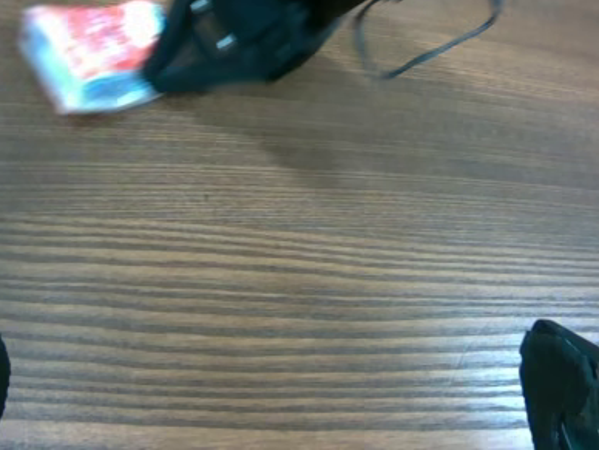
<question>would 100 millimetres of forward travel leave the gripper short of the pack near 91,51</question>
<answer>yes</answer>
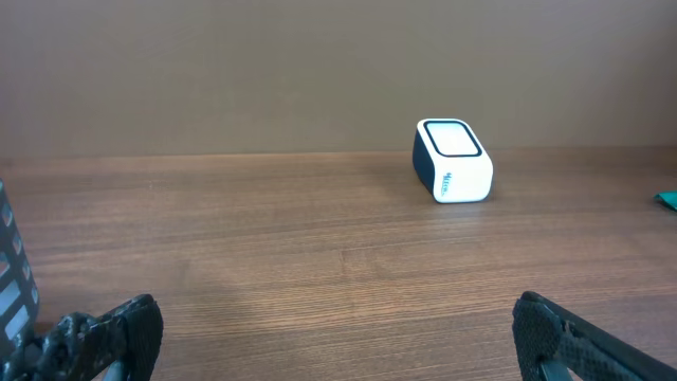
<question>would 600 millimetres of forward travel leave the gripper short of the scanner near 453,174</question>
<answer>no</answer>
